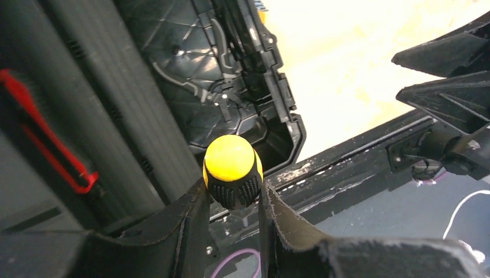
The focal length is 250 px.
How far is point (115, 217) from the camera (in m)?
0.29
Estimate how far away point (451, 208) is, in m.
0.63
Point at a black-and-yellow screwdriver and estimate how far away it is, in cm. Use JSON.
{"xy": [231, 167], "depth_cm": 11.7}
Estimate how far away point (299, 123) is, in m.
0.35
